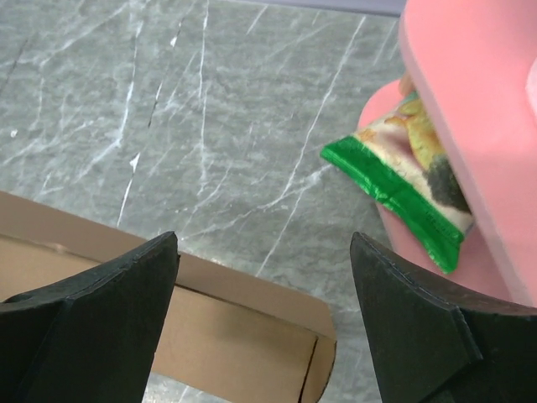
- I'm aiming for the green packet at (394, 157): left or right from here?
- Right
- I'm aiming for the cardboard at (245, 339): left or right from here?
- Left
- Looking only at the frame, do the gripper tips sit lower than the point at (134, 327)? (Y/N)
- N
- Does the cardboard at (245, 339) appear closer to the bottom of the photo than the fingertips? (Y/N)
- Y
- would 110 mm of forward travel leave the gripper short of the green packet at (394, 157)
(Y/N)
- Y
